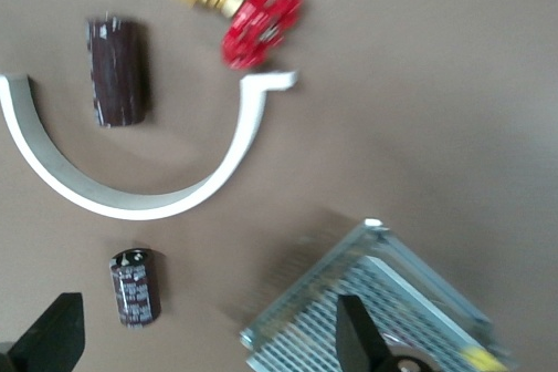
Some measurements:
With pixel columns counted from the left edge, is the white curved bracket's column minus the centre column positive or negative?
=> negative
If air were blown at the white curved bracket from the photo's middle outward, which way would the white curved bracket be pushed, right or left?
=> left
